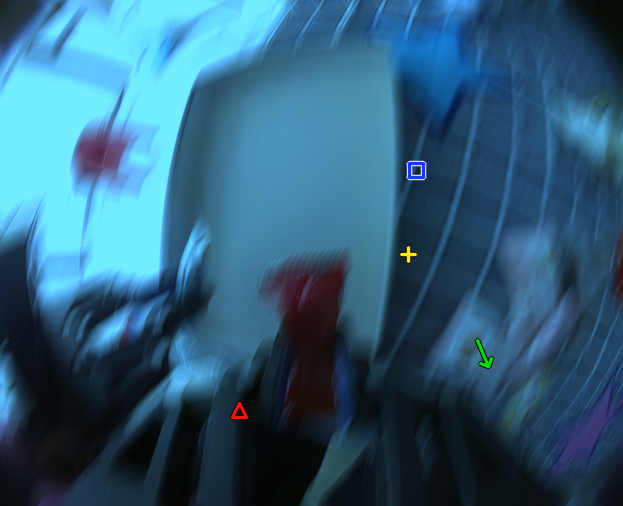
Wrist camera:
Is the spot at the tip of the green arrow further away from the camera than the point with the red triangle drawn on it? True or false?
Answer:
true
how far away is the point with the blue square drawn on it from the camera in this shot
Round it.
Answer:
23 cm
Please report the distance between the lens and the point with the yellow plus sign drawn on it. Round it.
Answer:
25 cm
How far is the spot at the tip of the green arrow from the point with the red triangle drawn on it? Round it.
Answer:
27 cm
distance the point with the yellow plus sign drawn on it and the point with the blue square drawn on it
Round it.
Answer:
9 cm
